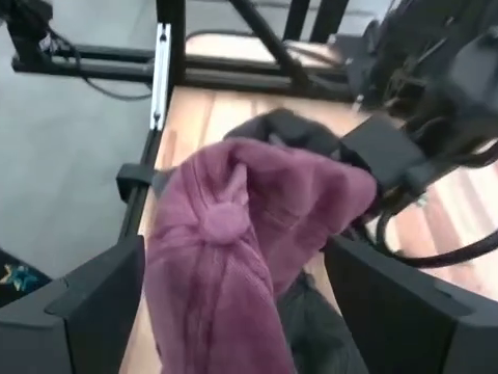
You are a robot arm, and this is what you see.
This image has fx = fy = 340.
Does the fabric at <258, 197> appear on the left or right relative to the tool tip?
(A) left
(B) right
B
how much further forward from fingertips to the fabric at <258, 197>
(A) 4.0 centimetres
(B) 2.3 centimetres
A
